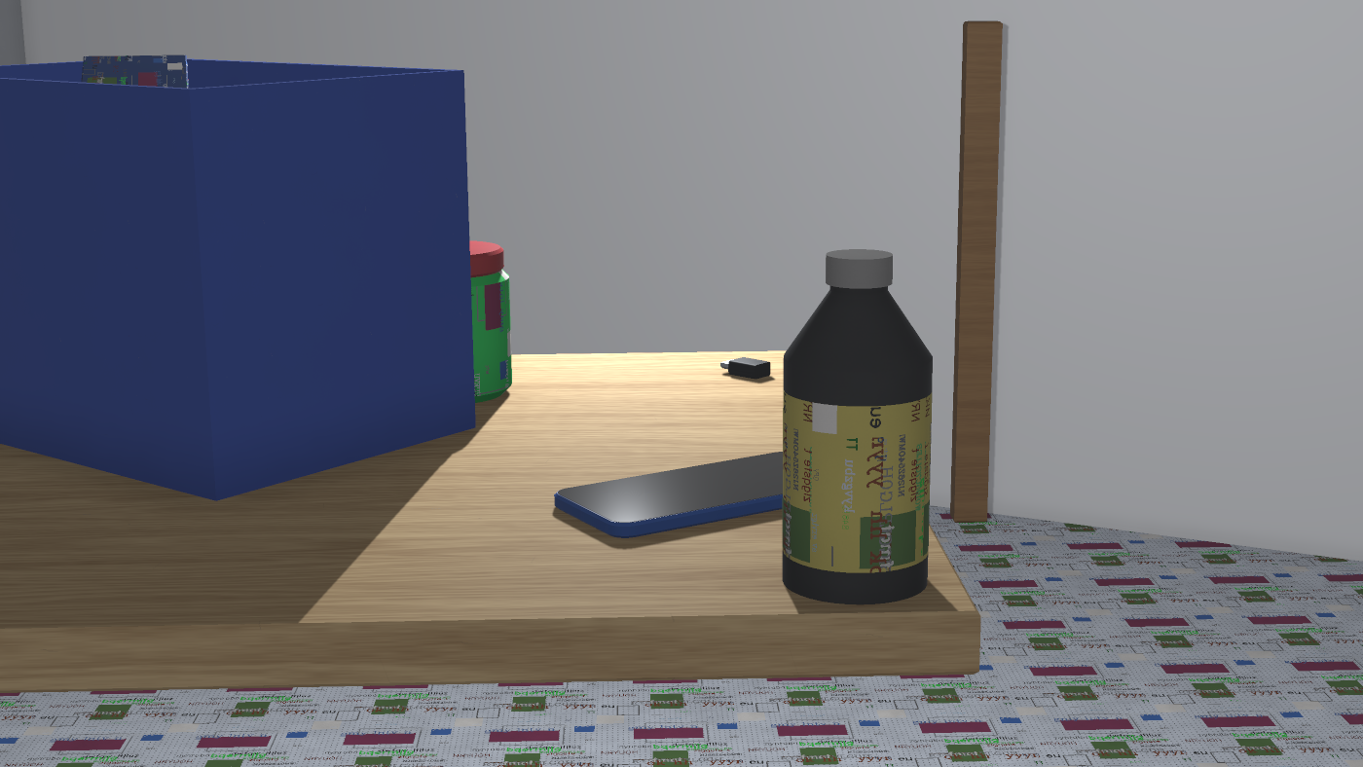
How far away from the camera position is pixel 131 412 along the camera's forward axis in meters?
1.03

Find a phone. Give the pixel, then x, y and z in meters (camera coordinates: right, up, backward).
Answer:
[678, 496], at (-0.002, -0.060, -0.968)

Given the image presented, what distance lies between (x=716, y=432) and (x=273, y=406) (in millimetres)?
273

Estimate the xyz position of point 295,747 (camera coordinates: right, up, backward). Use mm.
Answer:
(-588, -554, -2808)

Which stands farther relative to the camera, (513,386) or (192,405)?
(513,386)

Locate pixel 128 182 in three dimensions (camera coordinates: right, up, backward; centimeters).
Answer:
(-29.7, 10.8, -99.2)

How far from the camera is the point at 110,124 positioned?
3.258 ft

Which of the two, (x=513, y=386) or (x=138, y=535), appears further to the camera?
(x=513, y=386)

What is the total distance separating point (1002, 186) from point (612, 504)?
9.774 feet

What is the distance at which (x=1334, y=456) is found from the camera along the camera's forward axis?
142.52 inches

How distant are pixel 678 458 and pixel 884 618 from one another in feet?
0.92

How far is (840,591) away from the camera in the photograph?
0.83 m

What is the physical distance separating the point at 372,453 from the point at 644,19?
3.14 m

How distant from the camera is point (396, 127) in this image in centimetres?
106.3

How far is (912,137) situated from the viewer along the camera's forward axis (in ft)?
12.72

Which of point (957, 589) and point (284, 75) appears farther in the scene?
point (284, 75)

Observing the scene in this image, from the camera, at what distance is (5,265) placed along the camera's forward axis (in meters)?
1.08

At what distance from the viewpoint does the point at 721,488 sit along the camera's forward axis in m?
0.98
